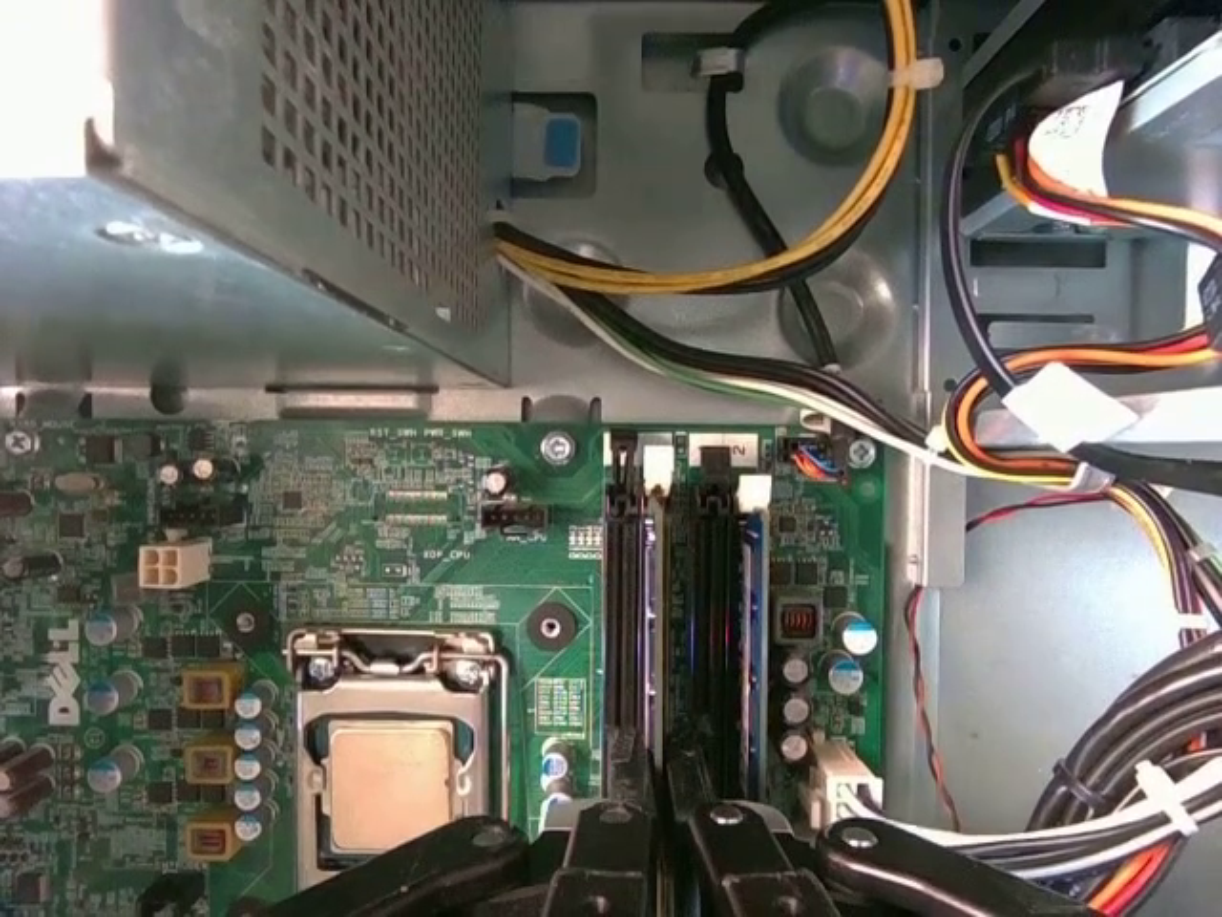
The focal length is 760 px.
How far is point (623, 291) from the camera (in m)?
0.160
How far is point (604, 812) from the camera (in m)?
0.105
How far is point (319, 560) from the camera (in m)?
0.184
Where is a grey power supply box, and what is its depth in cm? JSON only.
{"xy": [287, 172], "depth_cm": 6.5}
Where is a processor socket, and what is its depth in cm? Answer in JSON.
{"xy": [392, 784], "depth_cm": 17.9}
